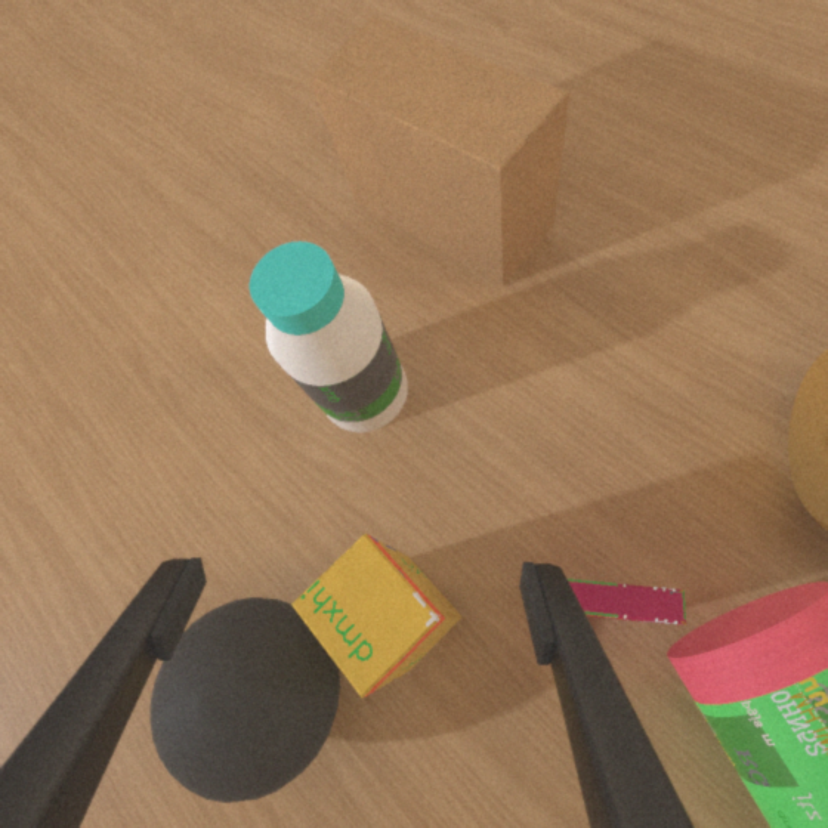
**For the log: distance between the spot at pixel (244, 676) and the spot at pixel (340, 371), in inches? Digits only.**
4

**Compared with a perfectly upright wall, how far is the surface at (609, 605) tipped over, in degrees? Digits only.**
89

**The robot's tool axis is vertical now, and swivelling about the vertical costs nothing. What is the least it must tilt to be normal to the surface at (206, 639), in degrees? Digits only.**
37

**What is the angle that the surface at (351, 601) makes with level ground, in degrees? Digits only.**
0

